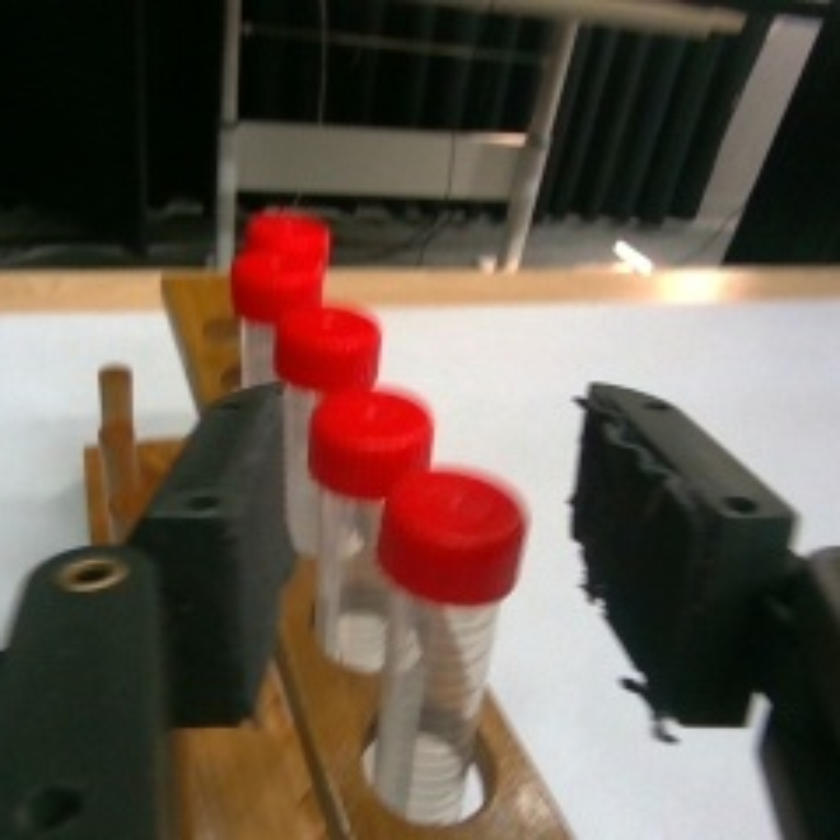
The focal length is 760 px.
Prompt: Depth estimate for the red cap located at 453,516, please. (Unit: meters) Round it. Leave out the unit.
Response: 0.09

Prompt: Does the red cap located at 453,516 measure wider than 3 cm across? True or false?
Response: false

